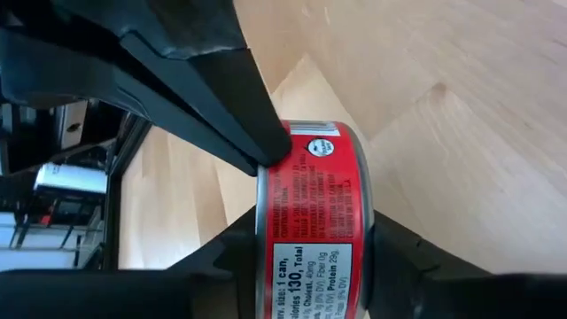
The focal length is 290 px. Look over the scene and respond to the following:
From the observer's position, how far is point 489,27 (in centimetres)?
12.8

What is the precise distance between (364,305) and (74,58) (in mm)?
111

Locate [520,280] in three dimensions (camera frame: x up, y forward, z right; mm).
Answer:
(-16, 38, 31)

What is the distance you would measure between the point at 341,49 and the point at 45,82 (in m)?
0.164

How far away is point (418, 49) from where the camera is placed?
152 mm

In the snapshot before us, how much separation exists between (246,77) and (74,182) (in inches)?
77.48

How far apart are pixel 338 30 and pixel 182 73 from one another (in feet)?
0.518

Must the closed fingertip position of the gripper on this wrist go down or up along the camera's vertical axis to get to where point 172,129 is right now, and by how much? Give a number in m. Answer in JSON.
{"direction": "up", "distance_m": 0.029}

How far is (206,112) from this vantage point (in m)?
0.078

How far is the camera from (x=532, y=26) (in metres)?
0.117

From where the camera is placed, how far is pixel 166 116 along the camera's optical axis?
3.33 inches

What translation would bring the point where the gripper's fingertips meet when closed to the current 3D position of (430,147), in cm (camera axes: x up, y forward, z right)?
(2.6, 2.7, 5.9)

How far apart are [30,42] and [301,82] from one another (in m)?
0.166

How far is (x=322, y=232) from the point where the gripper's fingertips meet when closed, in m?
0.029

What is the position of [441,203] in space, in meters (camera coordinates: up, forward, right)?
(-0.019, 0.127, 0.069)

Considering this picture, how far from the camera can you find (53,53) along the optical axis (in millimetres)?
78

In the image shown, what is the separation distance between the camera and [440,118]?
0.445ft

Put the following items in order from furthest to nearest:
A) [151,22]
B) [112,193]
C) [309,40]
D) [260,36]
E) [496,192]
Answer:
1. [112,193]
2. [260,36]
3. [309,40]
4. [496,192]
5. [151,22]

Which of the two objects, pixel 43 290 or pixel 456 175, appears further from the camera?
pixel 456 175

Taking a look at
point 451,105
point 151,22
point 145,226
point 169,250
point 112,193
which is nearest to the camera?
point 151,22

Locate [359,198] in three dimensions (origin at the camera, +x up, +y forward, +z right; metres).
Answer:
(-0.011, 0.084, 0.021)

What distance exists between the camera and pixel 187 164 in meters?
0.337

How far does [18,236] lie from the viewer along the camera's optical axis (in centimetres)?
311.7

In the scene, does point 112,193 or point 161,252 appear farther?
point 112,193

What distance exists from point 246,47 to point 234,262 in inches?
2.50

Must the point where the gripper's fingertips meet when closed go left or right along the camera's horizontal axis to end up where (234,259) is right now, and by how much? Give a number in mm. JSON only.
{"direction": "left", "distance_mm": 22}

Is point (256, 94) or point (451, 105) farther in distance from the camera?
point (451, 105)
